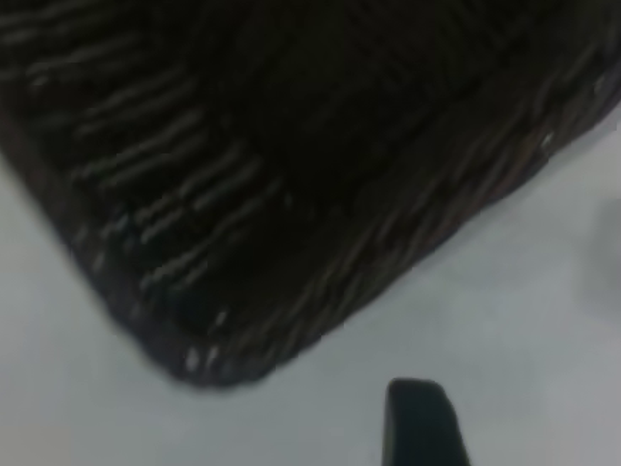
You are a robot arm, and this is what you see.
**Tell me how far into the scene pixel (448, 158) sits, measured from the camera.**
21.6 cm.

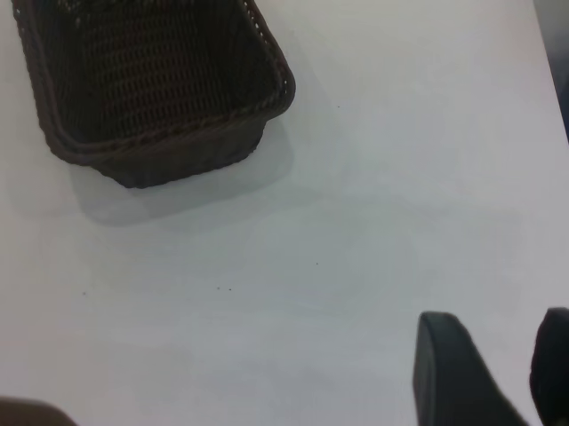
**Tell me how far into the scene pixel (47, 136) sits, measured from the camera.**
38.5 cm.

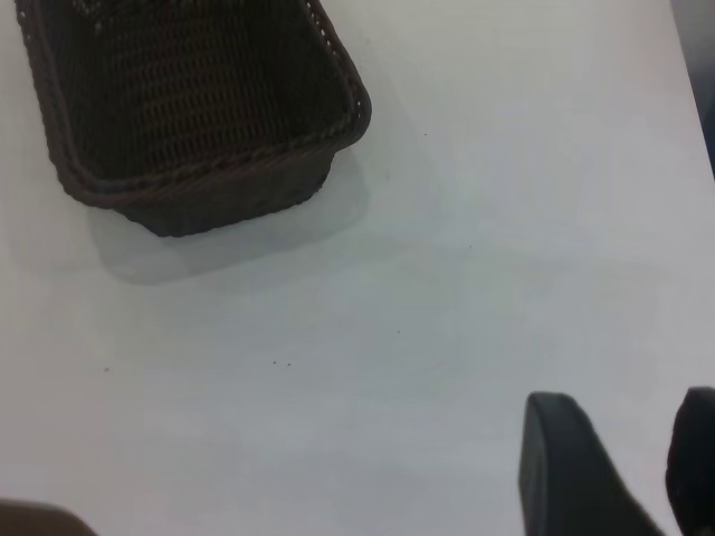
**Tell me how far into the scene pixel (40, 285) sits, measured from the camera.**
47.3 cm.

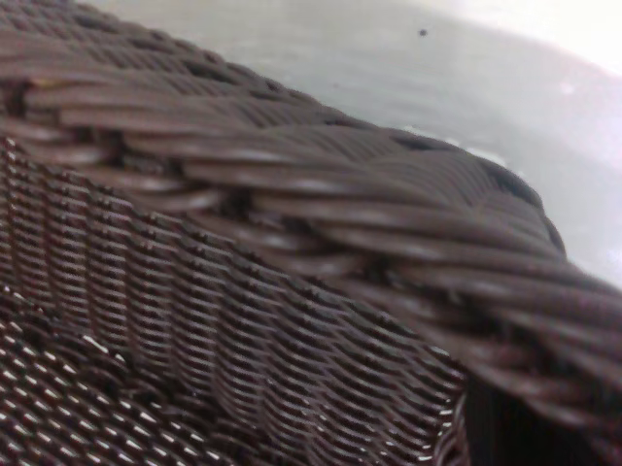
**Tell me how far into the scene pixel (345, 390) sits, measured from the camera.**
20.1 cm.

